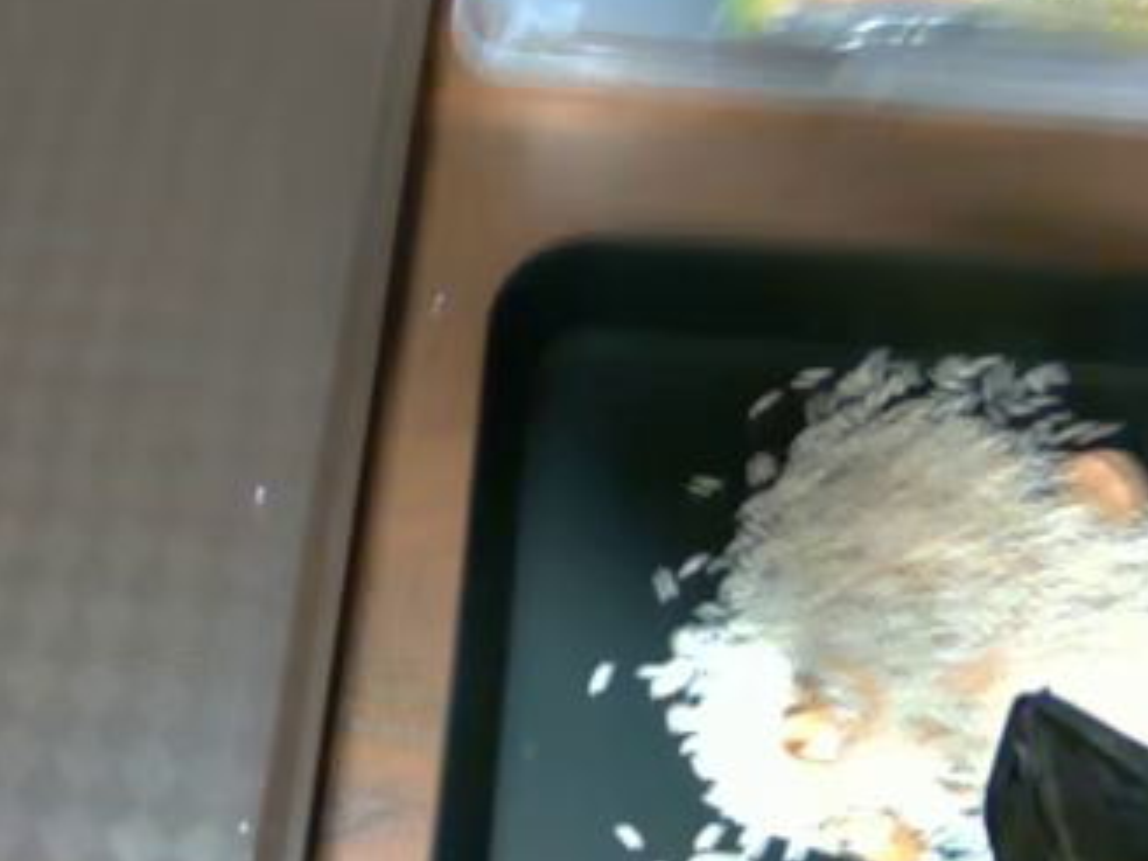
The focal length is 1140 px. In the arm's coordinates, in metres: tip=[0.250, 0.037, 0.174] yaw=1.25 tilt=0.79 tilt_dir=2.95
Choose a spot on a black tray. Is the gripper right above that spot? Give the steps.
Black tray: at (649, 334)
Going straight down, the gripper lands at: (520, 794)
Error right in the picture: about 0.036 m
Error up in the picture: about 0.112 m
Picture right, in the arm's axes = (cos(yaw), sin(yaw)) = (cos(1.25), sin(1.25)) = (0.315, 0.949)
Picture up, in the arm's axes = (-sin(yaw), cos(yaw)) = (-0.949, 0.315)
Move = error right * picture right + error up * picture up = 0.036 * (0.315, 0.949) + 0.112 * (-0.949, 0.315) = (-0.095, 0.069) m
New position = tip + move = (0.250, 0.037) + (-0.095, 0.069) = (0.155, 0.106) m
Length of the move = sqrt((-0.095)^2 + 0.069^2) = 0.117 m
Lined up (within 0.02 m)? 0.117 >= 0.02, so no
